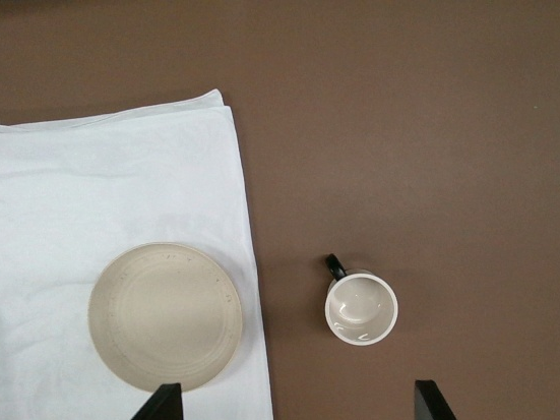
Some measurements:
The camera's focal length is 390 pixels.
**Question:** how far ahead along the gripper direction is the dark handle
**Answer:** around 38.1 centimetres

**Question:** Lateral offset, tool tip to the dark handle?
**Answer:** right: 2.6 centimetres

